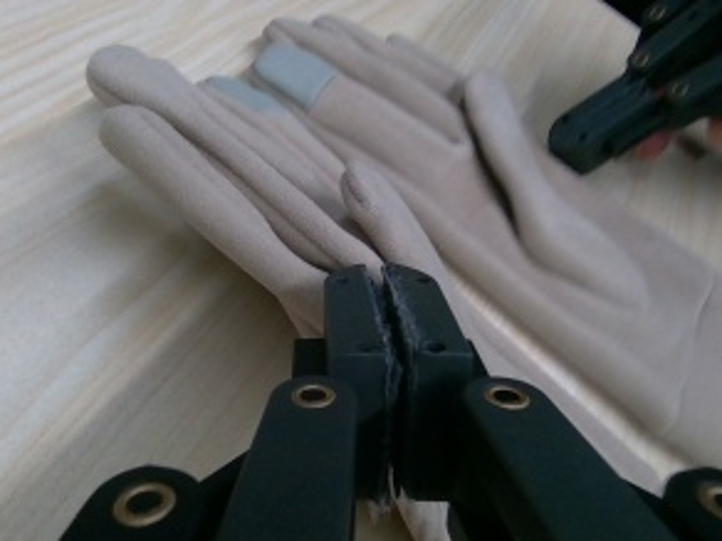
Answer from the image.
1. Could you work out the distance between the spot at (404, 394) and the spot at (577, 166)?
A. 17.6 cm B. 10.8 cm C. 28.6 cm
A
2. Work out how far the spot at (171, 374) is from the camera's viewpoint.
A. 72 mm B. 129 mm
B
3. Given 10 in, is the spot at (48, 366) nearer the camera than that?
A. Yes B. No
A
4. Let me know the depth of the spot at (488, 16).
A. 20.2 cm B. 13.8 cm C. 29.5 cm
C
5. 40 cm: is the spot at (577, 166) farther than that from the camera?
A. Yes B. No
B
